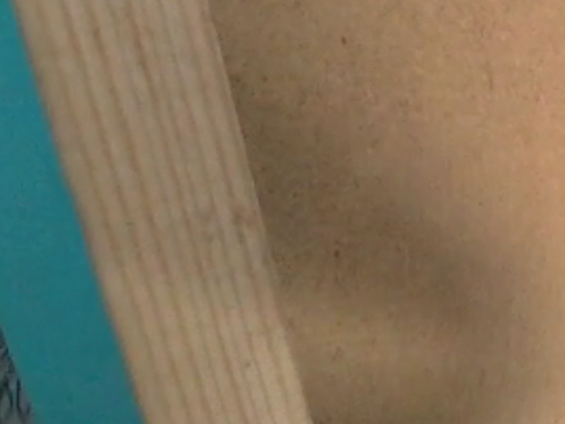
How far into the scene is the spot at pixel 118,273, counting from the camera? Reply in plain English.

I'd estimate 0.072 meters.

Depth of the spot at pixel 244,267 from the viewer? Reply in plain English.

The spot at pixel 244,267 sits about 0.079 meters away.

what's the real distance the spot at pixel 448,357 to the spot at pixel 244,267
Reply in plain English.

Just about 0.056 meters.

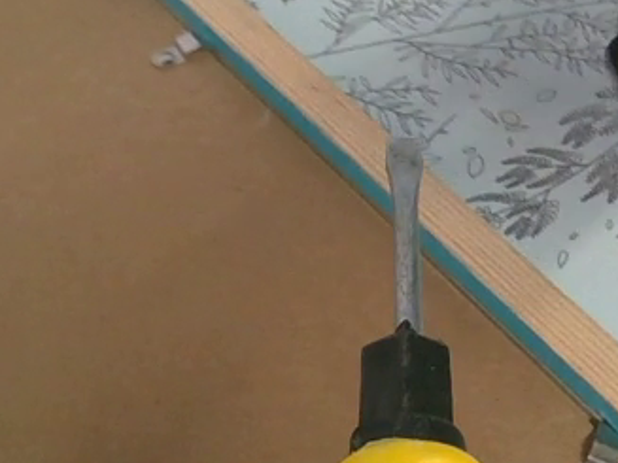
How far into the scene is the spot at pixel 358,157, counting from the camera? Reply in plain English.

I'd estimate 0.232 meters.

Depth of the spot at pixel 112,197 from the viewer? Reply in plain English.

The spot at pixel 112,197 sits about 0.237 meters away.

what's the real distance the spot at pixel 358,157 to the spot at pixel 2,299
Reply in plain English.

Just about 0.101 meters.

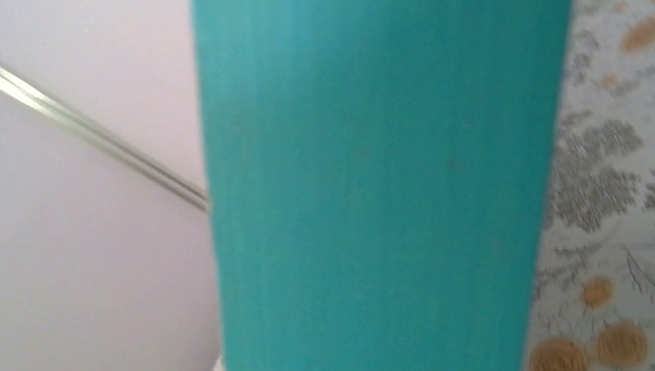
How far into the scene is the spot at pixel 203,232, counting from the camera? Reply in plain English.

I'd estimate 0.896 meters.

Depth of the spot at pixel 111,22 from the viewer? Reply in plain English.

The spot at pixel 111,22 sits about 0.657 meters away.

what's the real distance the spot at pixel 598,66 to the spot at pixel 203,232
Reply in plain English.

Just about 0.753 meters.

